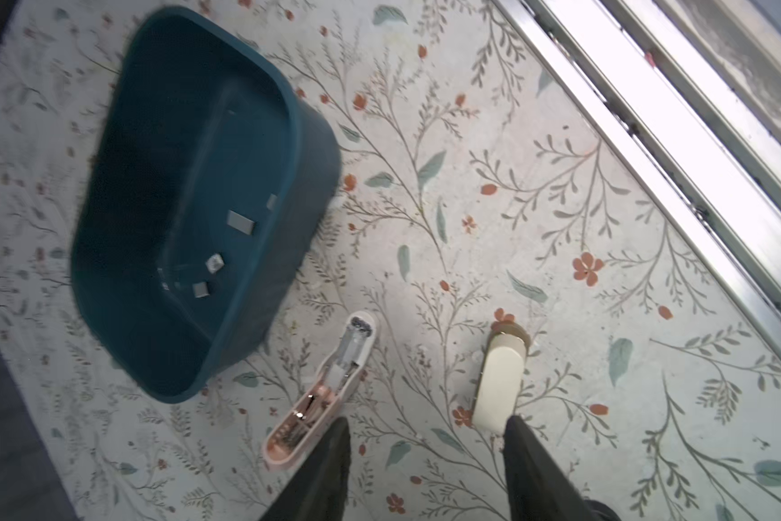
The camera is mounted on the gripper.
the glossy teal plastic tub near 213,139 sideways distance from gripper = Left: 189 mm.
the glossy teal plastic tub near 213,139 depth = 274 mm.
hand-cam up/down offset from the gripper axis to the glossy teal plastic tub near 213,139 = Up: 56 mm.
